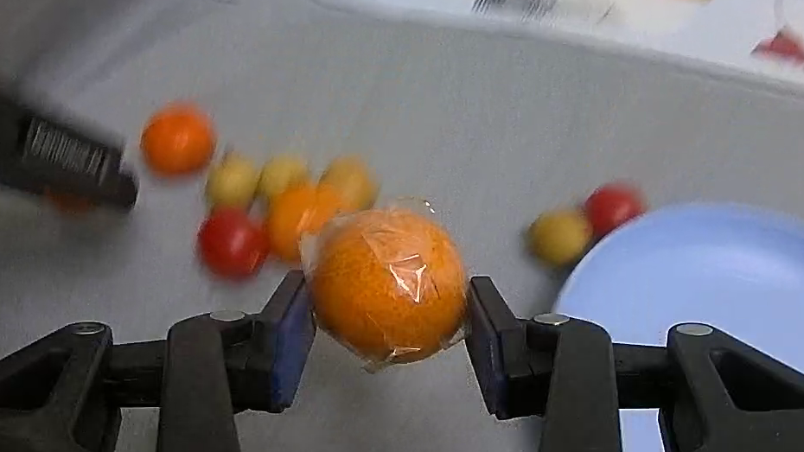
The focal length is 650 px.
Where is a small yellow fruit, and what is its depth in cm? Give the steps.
Position in the image: (562, 235)
Edges: (527, 243), (592, 231)
Apparent span = sqrt((592 - 527)^2 + (243 - 231)^2) = 66 px
Physical span ≈ 3.2 cm
Depth = focal length * physical span / apparent span = 650 * 3.2 / 66 = 31.5 cm
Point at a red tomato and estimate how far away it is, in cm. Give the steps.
Position in the image: (231, 243)
Edges: (204, 222), (259, 268)
Apparent span = sqrt((259 - 204)^2 + (268 - 222)^2) = 72 px
Physical span ≈ 3.2 cm
Depth = focal length * physical span / apparent span = 650 * 3.2 / 72 = 28.9 cm
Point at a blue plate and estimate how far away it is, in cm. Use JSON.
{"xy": [754, 274], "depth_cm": 27.9}
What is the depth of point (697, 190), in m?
0.347
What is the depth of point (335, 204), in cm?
29.0
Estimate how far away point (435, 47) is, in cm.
45.3
